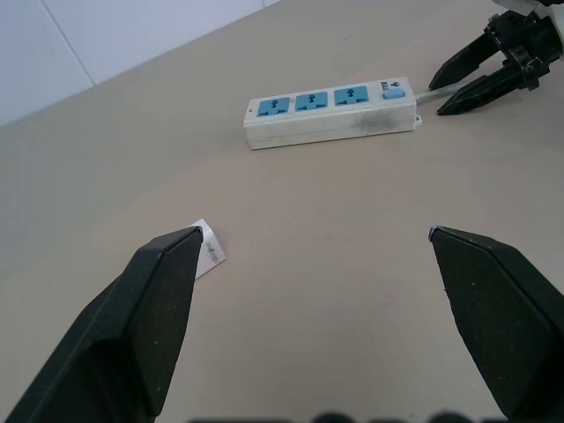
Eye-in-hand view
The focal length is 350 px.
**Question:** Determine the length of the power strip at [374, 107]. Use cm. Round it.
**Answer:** I make the power strip at [374, 107] about 17 centimeters.

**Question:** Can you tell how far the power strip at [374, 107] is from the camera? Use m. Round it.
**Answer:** The power strip at [374, 107] sits about 0.33 meters away.

